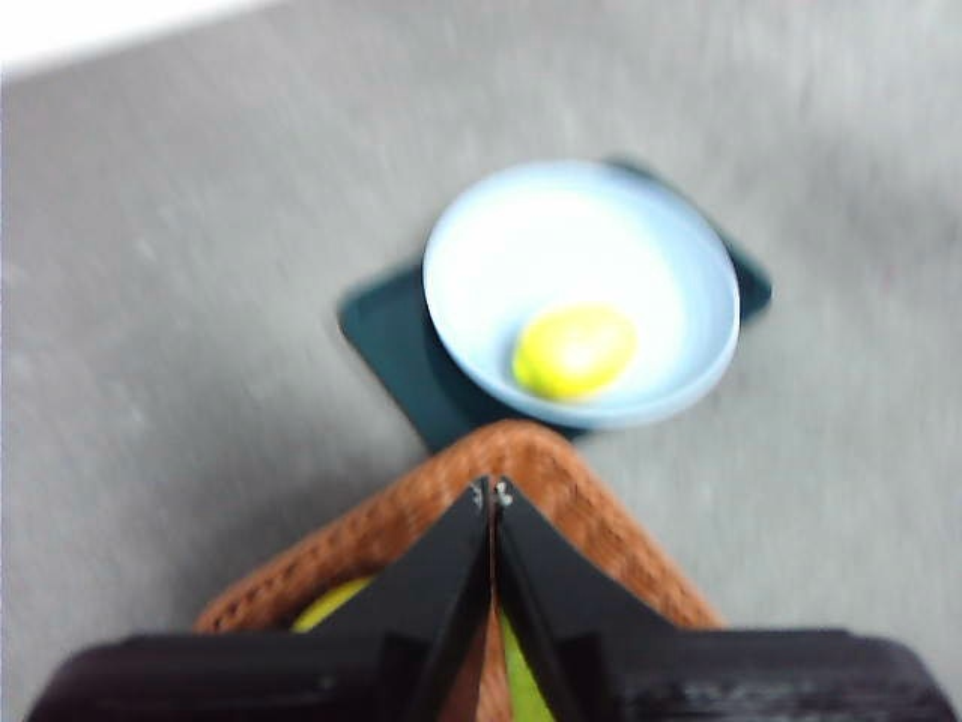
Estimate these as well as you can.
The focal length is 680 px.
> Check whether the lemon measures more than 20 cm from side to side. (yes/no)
No
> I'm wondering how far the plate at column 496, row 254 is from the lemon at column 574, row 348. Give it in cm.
Approximately 12.8 cm
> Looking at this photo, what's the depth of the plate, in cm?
Approximately 48.0 cm
